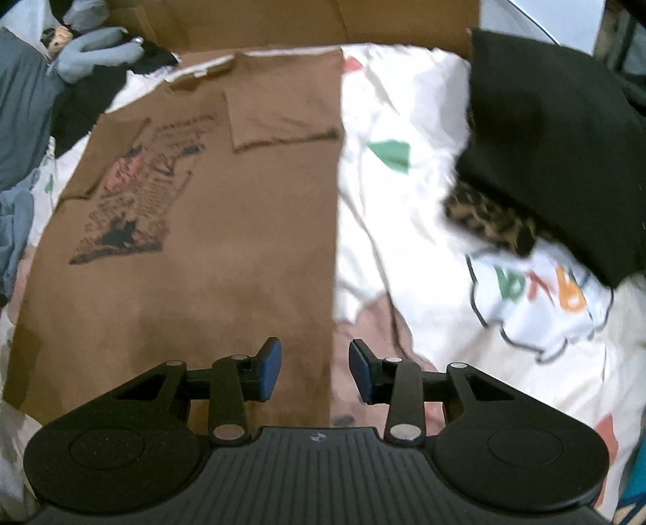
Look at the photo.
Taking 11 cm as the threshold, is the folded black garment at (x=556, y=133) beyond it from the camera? Yes.
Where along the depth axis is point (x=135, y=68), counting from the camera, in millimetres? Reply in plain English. From where the picture was taken, point (x=135, y=68) is about 525 mm away.
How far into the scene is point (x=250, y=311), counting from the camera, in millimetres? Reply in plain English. The camera sees point (x=250, y=311) at a depth of 248 mm.
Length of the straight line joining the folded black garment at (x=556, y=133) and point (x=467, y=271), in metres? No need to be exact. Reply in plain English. As the crow flies, the folded black garment at (x=556, y=133) to point (x=467, y=271) is 0.15 m.
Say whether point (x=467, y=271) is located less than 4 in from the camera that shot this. No.
